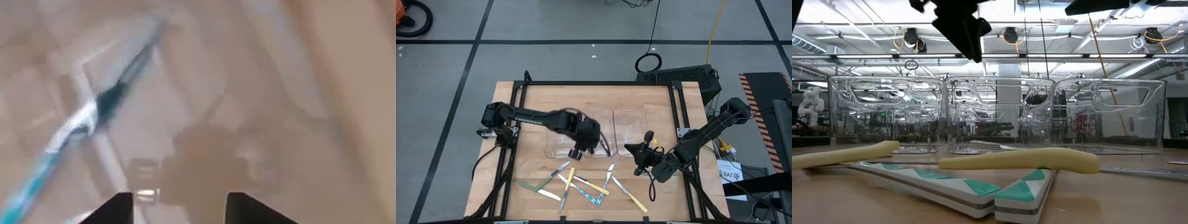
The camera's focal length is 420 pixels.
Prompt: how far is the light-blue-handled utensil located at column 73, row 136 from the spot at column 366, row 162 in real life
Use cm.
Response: 17.2 centimetres

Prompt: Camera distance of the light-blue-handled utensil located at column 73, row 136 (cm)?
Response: 25.0 centimetres

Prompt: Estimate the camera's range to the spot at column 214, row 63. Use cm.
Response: 25.3 centimetres

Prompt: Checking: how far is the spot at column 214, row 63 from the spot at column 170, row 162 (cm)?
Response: 6.4 centimetres

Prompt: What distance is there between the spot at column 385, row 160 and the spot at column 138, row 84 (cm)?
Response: 14.8 centimetres

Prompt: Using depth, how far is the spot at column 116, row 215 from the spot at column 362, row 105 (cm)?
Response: 19.6 centimetres

